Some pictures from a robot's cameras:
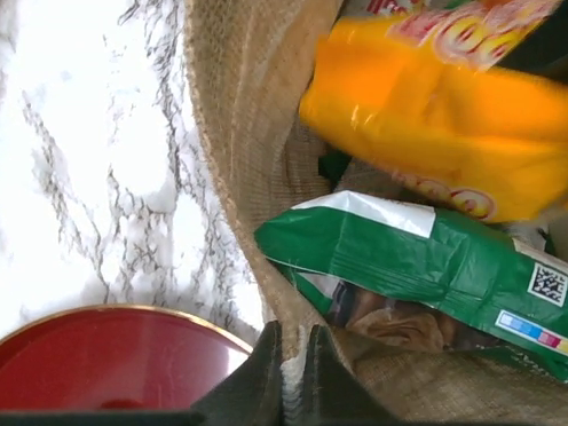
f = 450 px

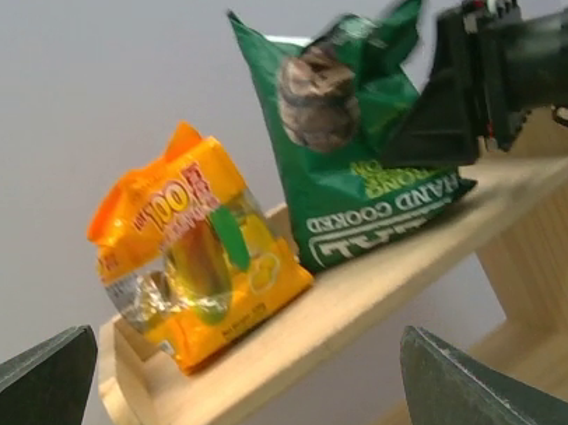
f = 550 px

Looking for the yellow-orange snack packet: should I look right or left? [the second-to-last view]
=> right
